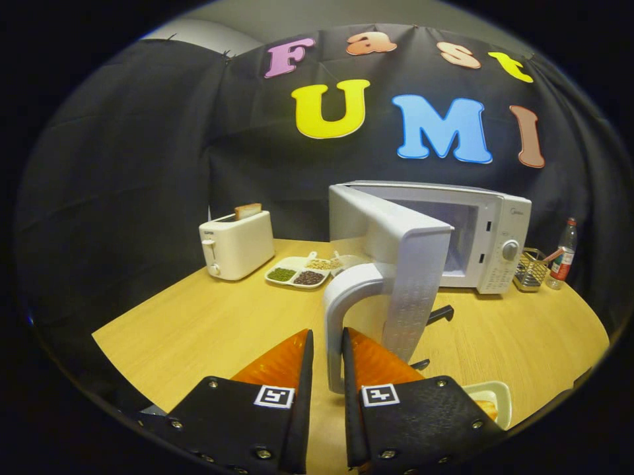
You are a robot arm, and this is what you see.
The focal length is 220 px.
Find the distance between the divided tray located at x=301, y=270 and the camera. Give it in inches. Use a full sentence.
From the lens, the divided tray located at x=301, y=270 is about 21.5 inches away.
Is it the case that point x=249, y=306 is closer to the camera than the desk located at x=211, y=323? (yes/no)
no
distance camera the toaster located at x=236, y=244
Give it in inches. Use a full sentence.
Along the camera's viewing axis, the toaster located at x=236, y=244 is 19.0 inches out.
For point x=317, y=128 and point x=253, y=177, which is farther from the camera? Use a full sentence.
Of point x=317, y=128 and point x=253, y=177, the more remote from the camera is point x=253, y=177.
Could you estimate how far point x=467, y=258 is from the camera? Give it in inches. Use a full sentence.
From the viewpoint of this photo, point x=467, y=258 is 13.9 inches away.
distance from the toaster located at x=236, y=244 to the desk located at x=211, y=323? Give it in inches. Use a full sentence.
From the toaster located at x=236, y=244 to the desk located at x=211, y=323 it is 8.6 inches.
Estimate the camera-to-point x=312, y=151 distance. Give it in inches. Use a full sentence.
Point x=312, y=151 sits 29.1 inches from the camera.
